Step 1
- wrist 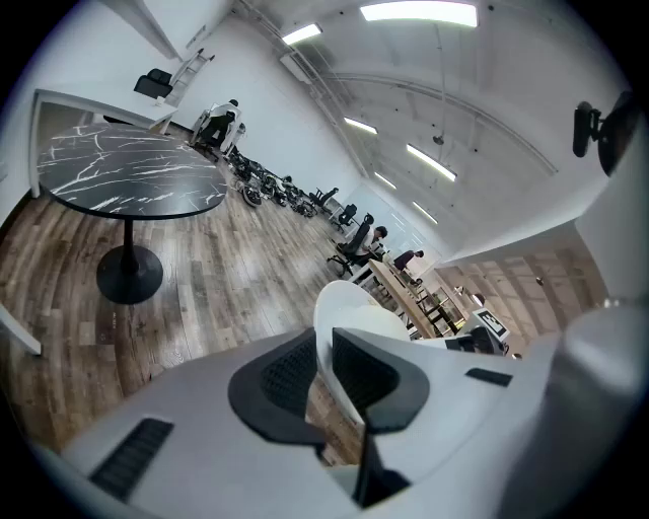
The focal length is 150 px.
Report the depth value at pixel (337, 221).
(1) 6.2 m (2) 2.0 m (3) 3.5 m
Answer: 1
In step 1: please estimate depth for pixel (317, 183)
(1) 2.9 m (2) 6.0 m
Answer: 2
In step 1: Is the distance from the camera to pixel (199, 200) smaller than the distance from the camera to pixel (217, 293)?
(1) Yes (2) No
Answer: 1
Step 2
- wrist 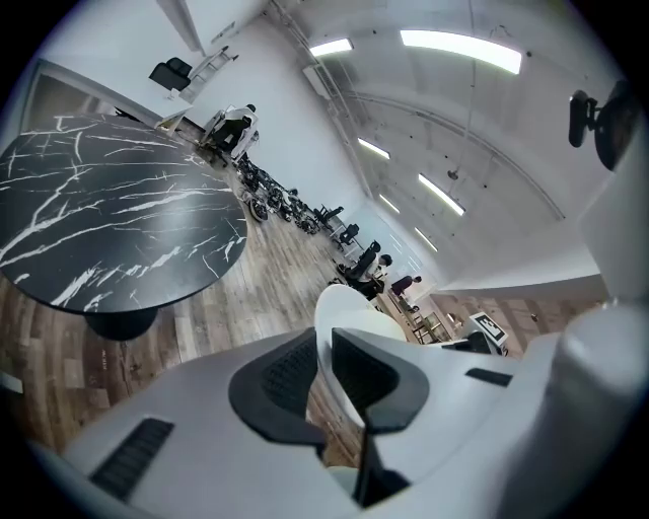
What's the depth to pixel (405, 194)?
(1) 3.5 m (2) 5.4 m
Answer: 2
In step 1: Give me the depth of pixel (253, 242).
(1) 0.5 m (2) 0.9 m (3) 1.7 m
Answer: 3
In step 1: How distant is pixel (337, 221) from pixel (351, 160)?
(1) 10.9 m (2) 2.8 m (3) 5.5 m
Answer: 2
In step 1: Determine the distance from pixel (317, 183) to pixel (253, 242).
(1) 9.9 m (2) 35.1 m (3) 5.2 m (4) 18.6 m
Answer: 3
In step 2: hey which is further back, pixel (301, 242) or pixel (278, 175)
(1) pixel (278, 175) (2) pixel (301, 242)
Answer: 1
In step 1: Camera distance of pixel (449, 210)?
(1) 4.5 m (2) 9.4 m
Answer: 1
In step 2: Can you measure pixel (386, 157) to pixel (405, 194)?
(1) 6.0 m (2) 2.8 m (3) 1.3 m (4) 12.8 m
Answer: 2
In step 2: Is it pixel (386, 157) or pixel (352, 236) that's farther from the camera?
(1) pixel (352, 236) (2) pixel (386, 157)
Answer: 1
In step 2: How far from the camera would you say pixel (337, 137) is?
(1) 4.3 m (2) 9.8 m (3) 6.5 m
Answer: 1
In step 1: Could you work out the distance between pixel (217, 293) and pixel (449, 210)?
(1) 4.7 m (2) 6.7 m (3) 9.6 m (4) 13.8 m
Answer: 2
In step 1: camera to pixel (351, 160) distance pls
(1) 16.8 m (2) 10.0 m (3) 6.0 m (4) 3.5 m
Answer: 3
